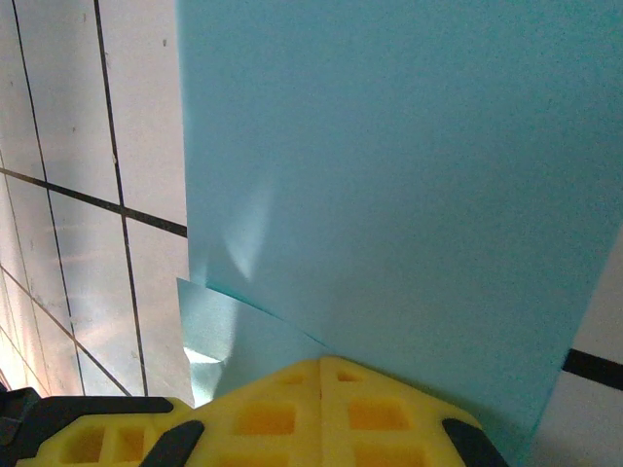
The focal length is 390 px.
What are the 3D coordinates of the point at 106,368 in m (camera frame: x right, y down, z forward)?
(-0.115, 0.073, 0.214)

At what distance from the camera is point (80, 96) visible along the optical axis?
0.529 feet

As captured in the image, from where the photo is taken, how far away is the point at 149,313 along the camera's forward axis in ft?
0.522

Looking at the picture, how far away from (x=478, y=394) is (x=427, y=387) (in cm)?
1.0

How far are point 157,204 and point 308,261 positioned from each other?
0.236 ft

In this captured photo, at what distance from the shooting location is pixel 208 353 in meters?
0.127

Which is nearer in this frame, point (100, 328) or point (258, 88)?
point (258, 88)

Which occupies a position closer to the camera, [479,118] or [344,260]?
[479,118]

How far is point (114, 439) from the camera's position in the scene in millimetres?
109

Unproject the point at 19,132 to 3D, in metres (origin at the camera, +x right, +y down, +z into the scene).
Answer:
(-0.178, -0.064, 0.233)

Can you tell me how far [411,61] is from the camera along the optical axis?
2.56 inches

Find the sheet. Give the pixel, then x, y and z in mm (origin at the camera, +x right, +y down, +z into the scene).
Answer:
(389,175), at (15, -12, 72)

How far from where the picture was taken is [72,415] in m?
0.112

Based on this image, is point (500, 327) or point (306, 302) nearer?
point (500, 327)

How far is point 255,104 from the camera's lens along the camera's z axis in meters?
0.092

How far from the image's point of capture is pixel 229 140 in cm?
10.1
